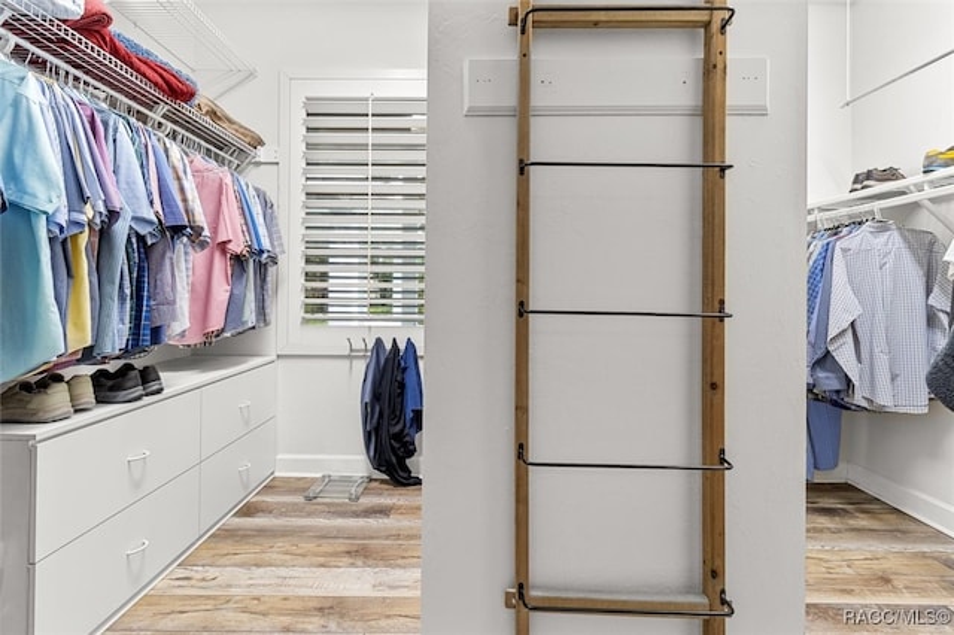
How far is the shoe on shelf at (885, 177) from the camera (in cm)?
268.4
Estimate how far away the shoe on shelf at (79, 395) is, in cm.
172.5
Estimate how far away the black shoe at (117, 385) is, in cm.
188.3
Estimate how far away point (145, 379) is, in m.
2.043
